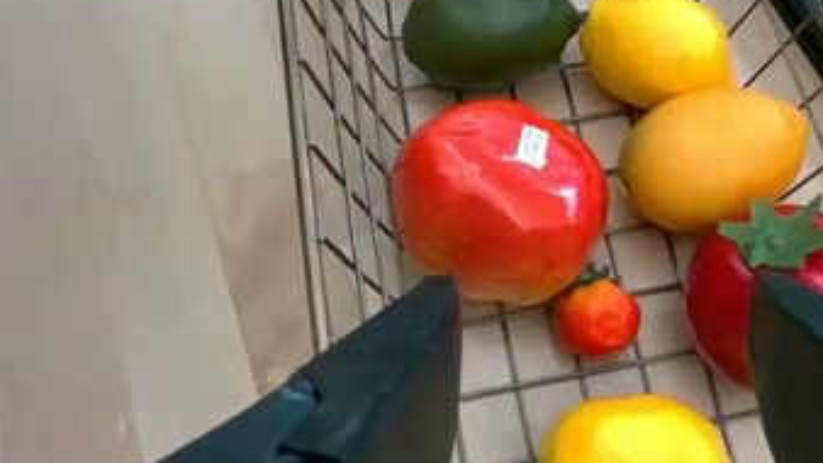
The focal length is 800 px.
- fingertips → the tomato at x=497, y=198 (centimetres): 17.3
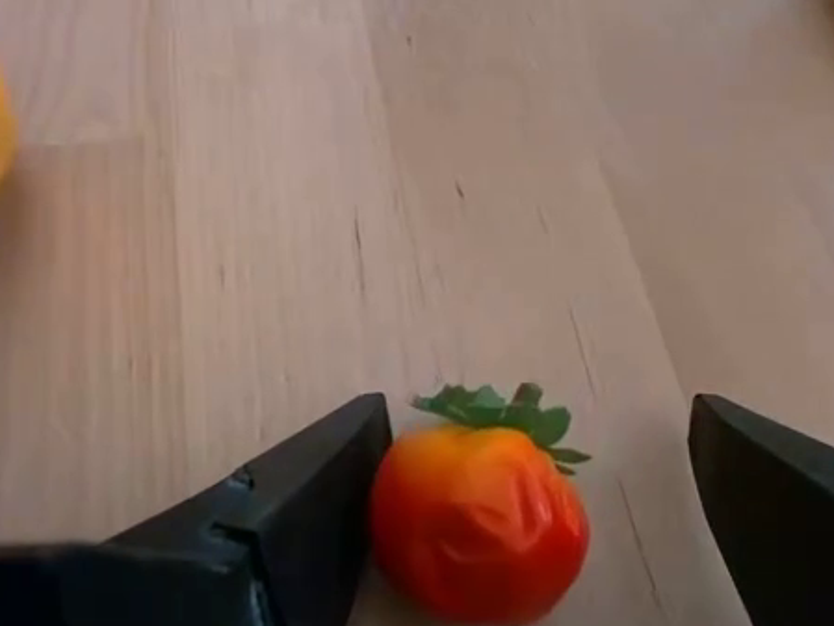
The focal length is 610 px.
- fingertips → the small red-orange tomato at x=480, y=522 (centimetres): 3.1
